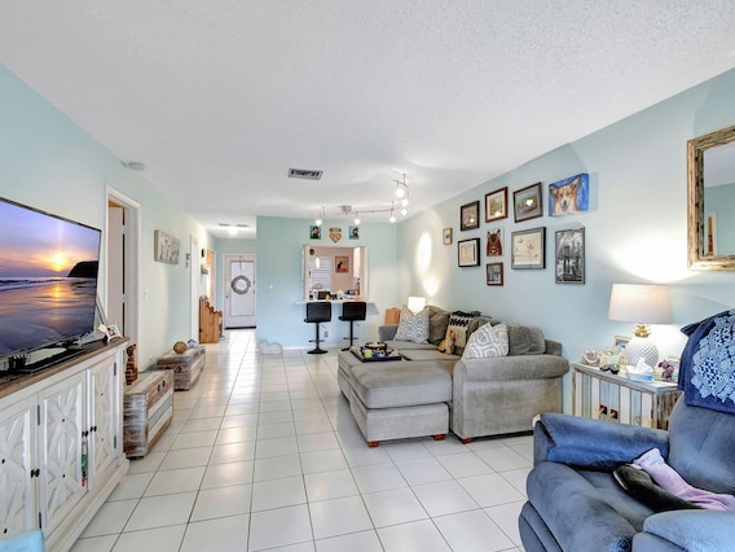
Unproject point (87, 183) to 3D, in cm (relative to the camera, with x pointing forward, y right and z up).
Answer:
(290, -217, 72)

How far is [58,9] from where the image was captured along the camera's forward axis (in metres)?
1.57

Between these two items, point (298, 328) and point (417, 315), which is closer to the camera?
point (417, 315)

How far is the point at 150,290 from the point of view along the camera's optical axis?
14.3ft

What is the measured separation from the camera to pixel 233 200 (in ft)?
17.4

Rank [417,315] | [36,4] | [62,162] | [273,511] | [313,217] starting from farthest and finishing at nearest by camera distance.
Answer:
[313,217], [417,315], [62,162], [273,511], [36,4]

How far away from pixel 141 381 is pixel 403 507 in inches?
92.3

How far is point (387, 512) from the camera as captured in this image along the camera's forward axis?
6.88 ft

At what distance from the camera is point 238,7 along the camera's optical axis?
1.55 metres

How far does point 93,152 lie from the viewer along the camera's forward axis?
300 cm

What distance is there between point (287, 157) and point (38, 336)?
2314 millimetres

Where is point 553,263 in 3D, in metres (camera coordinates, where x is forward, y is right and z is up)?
(3.27, 1.68, 0.11)

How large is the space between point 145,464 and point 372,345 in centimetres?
235

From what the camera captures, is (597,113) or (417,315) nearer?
(597,113)

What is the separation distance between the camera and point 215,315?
782 centimetres

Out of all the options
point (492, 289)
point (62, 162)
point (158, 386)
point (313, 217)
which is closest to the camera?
point (62, 162)

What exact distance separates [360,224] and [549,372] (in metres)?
4.86

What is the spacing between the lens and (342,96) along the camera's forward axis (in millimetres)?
2288

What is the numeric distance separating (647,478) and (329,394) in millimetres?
3311

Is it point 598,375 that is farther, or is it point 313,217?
point 313,217

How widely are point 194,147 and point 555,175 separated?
10.4 ft

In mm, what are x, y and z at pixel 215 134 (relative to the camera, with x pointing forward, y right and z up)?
(2905, -1187, 1109)

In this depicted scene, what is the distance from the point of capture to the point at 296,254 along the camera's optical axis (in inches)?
272
